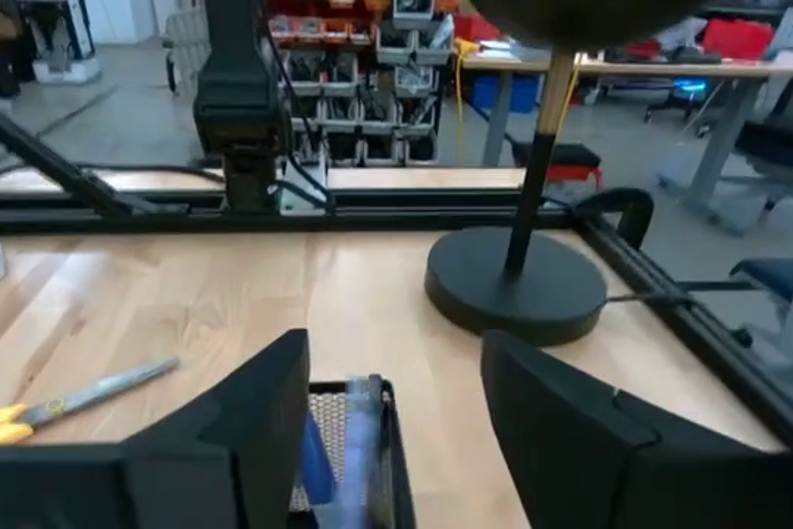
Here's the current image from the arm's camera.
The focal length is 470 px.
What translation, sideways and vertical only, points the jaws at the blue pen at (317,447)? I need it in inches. 0.9 left and 3.0 down
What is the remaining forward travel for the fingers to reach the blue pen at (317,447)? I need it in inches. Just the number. 2.1
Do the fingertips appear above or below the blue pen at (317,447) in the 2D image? above
